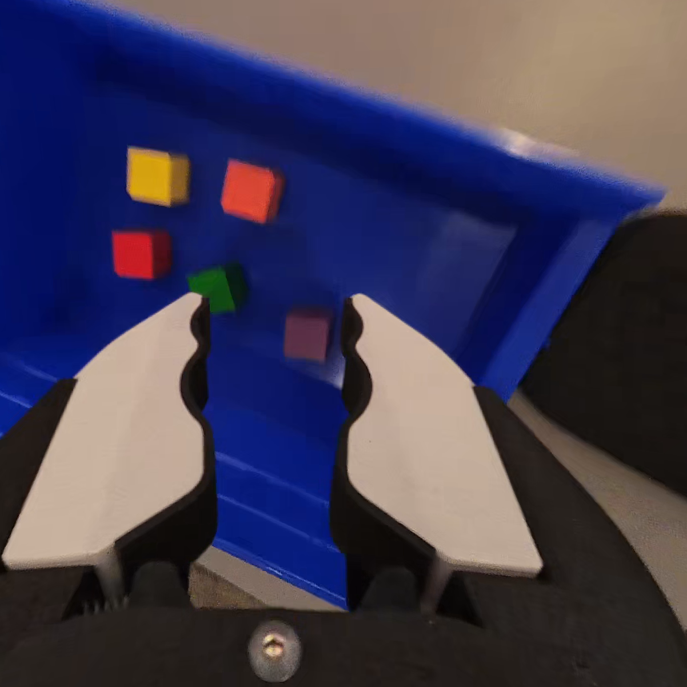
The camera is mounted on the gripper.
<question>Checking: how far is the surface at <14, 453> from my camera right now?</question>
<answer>0.070 metres</answer>
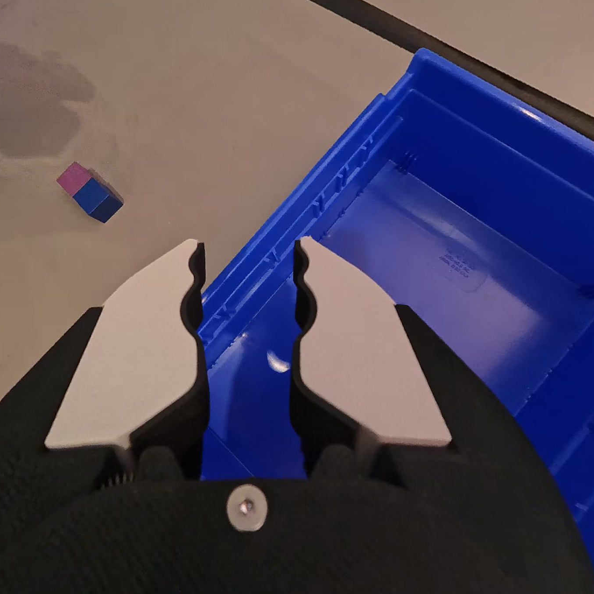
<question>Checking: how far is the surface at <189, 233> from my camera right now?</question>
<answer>0.297 metres</answer>
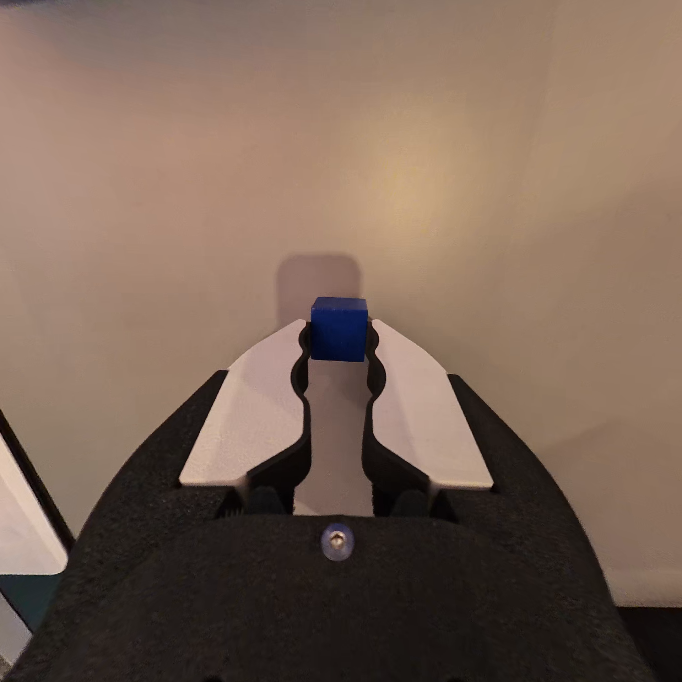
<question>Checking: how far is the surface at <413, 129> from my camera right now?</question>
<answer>0.140 metres</answer>
